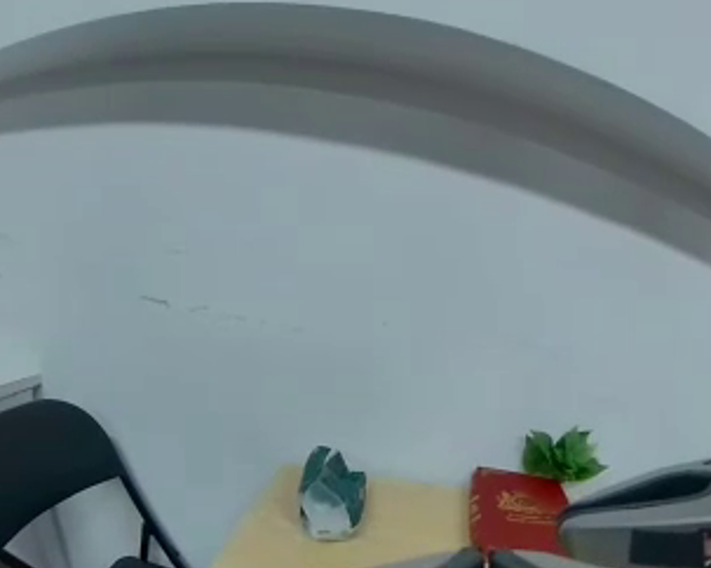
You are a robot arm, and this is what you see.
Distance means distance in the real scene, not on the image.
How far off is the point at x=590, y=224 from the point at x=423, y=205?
12.5 in.

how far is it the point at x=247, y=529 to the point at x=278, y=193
21.8 in.

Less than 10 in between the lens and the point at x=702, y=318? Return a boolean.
False

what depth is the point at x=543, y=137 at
23.8 in.

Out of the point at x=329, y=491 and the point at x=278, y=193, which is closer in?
The point at x=329, y=491.

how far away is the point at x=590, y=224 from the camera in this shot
22.9 in.

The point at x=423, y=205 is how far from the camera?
25.2 in.

